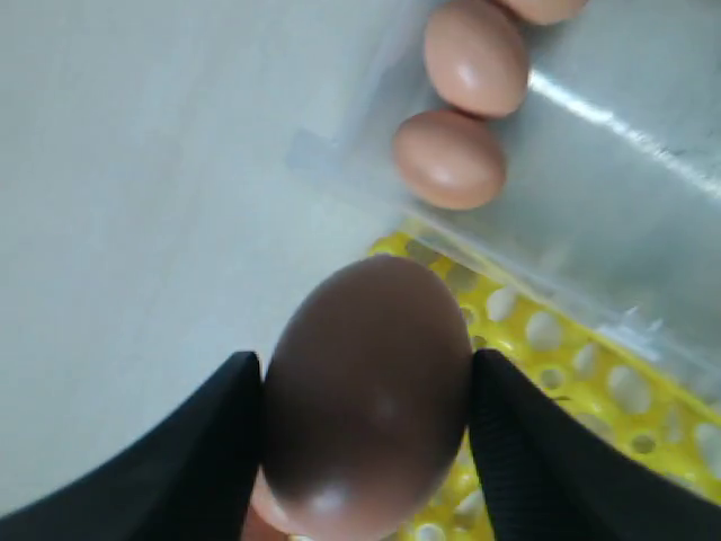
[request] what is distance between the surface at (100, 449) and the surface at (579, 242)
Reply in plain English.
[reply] My estimate is 34.2 cm.
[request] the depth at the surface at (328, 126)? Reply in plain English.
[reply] I'd estimate 32.2 cm.
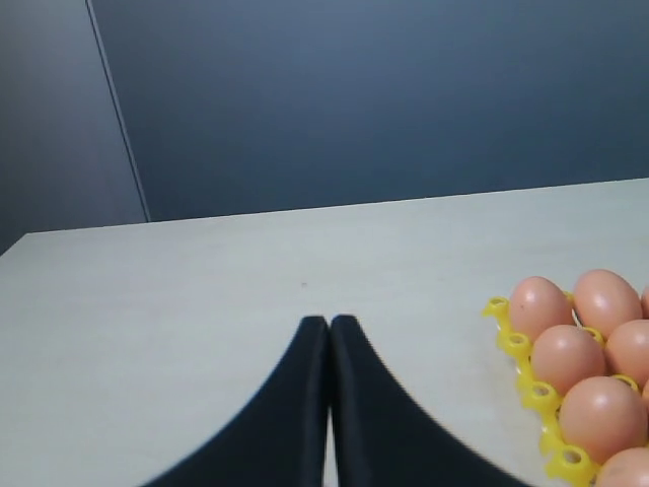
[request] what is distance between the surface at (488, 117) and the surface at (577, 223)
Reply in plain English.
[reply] My estimate is 33.9 cm.
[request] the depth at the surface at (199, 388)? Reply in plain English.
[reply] I'd estimate 39.9 cm.
